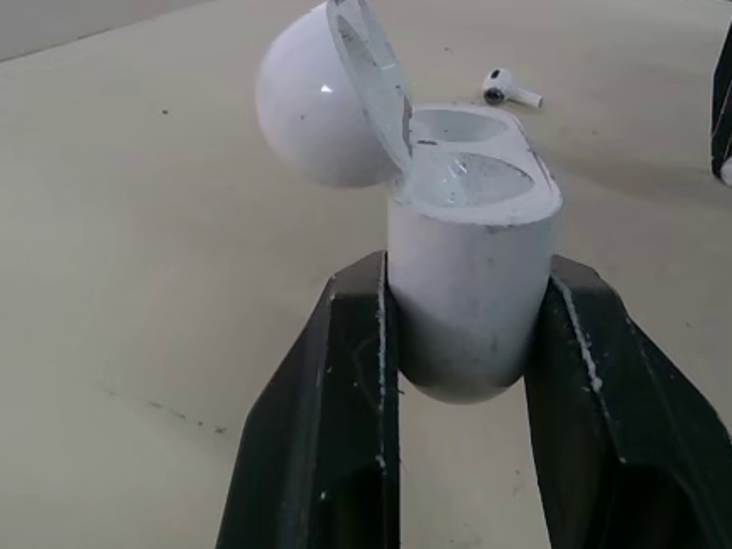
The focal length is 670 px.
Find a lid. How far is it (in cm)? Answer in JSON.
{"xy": [332, 88], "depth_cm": 6.5}
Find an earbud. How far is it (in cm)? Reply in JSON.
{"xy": [497, 88], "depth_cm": 30.2}
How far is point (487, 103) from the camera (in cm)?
30.7
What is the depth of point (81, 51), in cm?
31.2
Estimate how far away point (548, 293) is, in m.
0.08
